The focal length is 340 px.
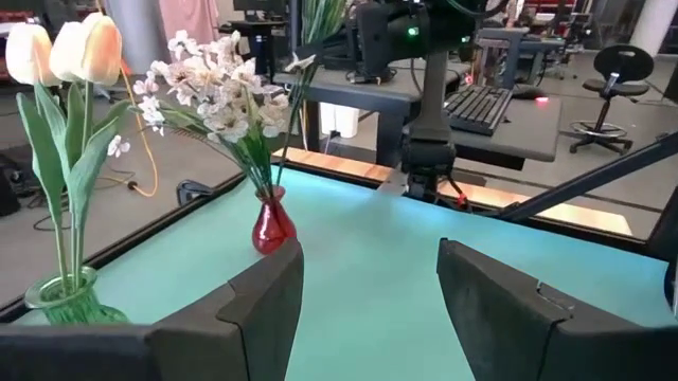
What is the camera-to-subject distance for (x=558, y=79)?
4.998m

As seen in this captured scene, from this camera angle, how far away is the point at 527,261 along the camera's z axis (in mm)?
516

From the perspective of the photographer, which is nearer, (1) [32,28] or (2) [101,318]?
(1) [32,28]

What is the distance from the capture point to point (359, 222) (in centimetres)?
60.3

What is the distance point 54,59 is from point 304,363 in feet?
1.158

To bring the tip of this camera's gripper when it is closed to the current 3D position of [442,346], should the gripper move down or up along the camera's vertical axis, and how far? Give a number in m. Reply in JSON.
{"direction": "down", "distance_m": 0.156}

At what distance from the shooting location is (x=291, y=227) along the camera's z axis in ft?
1.748

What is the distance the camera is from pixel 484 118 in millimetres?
907

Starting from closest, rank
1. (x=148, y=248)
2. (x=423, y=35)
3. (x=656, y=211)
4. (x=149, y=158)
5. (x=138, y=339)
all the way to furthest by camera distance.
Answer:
1. (x=138, y=339)
2. (x=423, y=35)
3. (x=148, y=248)
4. (x=656, y=211)
5. (x=149, y=158)

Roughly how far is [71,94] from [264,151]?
0.604 feet

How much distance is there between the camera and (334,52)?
1.281 feet

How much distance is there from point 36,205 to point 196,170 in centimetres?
105.5

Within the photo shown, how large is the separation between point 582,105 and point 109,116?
530.2cm

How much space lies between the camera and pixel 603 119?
342.7 cm

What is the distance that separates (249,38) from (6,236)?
137.22 inches

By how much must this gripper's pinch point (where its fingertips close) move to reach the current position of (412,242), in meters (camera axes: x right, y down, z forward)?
(0.104, 0.061, 0.444)

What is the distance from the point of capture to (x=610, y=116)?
155.71 inches

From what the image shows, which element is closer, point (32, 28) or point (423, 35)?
point (32, 28)

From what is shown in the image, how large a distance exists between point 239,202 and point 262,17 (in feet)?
14.627

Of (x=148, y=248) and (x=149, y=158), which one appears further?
(x=149, y=158)

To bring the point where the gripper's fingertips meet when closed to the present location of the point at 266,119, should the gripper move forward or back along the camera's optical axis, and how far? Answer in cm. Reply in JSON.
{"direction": "forward", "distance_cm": 23.3}

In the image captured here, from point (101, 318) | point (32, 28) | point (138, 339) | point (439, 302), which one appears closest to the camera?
point (138, 339)

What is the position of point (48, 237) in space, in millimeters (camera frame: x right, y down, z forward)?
(-1742, 262, 2010)

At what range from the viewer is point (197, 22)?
16.343 feet

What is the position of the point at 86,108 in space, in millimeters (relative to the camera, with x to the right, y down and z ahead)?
(-195, -65, 258)

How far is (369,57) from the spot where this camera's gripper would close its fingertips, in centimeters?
26.4

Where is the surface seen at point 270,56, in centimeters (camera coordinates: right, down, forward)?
(-97.8, -187.5, 467.9)
